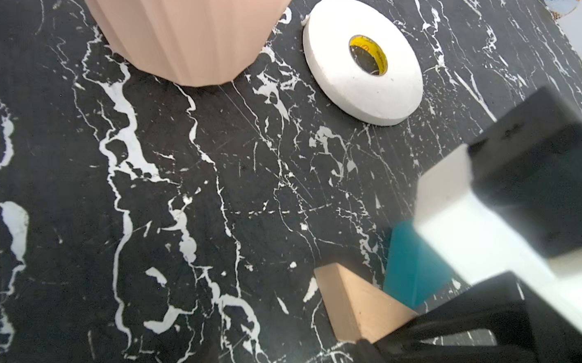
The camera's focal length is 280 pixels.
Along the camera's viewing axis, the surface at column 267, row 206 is 0.172 meters out.
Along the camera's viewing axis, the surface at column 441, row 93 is 0.290 meters out.
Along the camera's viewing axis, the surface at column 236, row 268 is 0.151 meters out.
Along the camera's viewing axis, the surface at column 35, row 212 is 0.126 meters out.
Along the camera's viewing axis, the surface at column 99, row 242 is 0.131 meters out.
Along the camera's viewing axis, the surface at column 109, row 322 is 0.121 meters out.
